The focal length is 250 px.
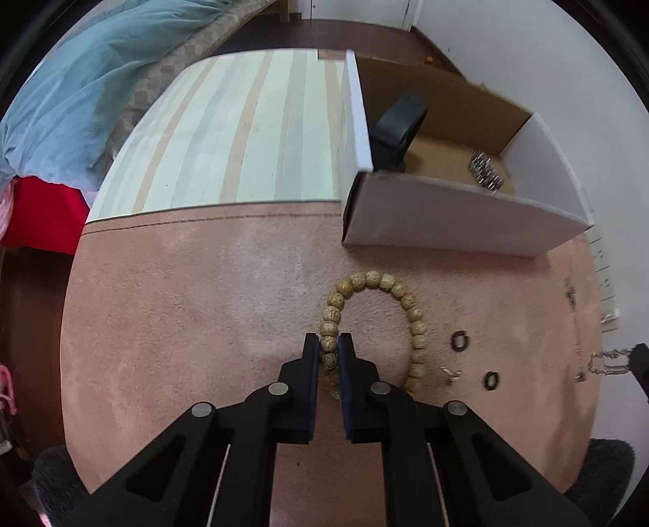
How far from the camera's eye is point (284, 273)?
5.74 inches

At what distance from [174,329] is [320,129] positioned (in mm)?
186

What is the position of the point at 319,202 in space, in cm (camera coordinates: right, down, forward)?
(-0.4, -4.8, 16.1)

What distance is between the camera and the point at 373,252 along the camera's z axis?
153 millimetres

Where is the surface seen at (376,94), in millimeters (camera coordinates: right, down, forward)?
(39, -139, 151)

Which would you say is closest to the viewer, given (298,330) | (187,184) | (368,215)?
(368,215)

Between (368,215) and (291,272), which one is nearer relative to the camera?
(368,215)

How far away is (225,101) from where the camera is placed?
19.1 cm

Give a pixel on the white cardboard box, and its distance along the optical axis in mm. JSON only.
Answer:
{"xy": [454, 211], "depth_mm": 106}

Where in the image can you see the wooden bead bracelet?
(379, 282)

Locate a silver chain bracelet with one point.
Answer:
[609,362]

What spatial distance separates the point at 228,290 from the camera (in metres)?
0.140

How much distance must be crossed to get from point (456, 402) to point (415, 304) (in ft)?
0.259

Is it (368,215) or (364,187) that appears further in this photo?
(368,215)

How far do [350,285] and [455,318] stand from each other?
0.239 ft

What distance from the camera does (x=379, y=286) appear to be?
146mm

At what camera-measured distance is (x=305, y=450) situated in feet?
0.381

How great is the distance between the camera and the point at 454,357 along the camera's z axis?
0.449 feet

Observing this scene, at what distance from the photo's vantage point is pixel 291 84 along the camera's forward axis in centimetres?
20.4

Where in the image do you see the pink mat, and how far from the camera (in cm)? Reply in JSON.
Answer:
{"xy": [195, 324], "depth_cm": 13.3}

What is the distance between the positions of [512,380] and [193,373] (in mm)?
217
